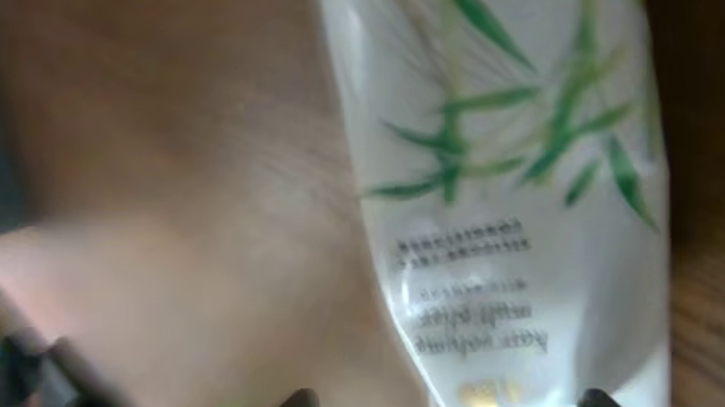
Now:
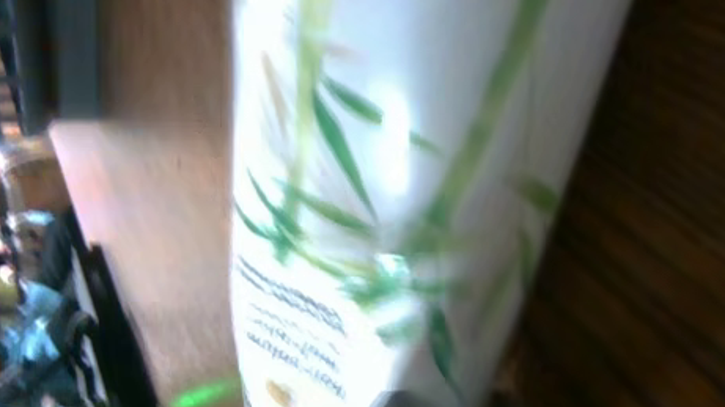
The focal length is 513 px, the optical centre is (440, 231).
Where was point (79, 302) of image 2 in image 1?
[60, 396]
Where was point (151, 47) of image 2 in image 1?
[66, 149]
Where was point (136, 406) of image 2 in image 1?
out of view
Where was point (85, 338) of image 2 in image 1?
out of view
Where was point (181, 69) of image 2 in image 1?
[98, 158]
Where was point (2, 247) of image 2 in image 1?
out of view
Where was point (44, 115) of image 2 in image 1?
out of view
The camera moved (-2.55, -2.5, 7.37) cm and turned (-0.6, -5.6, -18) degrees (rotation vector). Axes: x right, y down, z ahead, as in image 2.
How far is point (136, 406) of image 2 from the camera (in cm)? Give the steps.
Match in image 1: out of view, so can't triangulate
Depth by eye ≈ 37.6 cm
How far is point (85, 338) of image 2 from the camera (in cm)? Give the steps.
Match in image 1: out of view, so can't triangulate
Depth by eye ≈ 41.5 cm
